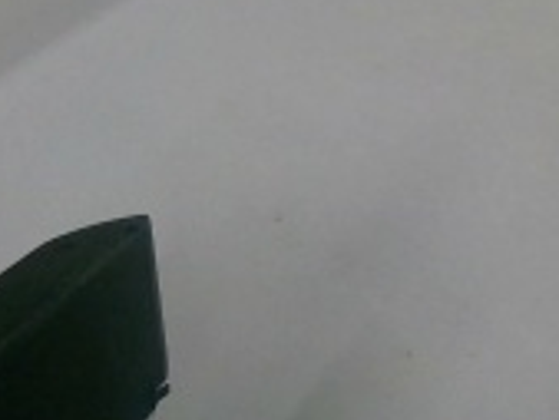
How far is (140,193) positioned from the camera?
0.16 meters

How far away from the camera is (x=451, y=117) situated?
0.17 metres

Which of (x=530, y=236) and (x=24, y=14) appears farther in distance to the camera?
(x=24, y=14)

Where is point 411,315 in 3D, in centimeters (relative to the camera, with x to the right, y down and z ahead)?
(2.5, 2.0, 13.6)

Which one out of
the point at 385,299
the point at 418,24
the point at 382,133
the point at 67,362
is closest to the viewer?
the point at 67,362

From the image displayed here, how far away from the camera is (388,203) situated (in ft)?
0.50

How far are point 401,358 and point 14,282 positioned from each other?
7.3cm

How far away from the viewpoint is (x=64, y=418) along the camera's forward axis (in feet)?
0.24

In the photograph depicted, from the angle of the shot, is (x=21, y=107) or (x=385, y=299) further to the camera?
(x=21, y=107)

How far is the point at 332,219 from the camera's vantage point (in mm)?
150

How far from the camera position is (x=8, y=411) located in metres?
0.07

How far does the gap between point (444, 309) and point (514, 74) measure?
71 millimetres

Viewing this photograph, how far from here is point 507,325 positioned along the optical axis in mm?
133

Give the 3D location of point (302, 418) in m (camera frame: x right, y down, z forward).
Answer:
(0.004, 0.036, 0.126)

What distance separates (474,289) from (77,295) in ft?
0.28

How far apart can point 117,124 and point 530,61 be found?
0.331 feet

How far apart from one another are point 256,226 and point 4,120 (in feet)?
0.20

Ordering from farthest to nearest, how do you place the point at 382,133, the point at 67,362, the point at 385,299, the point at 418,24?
the point at 418,24 > the point at 382,133 > the point at 385,299 > the point at 67,362

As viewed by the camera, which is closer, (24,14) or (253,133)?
(253,133)

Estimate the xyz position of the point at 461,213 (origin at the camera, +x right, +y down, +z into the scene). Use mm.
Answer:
(39, 1, 149)

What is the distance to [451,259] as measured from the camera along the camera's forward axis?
0.14 meters

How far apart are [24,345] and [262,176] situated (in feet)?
0.31

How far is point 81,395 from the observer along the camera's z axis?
3.03 inches
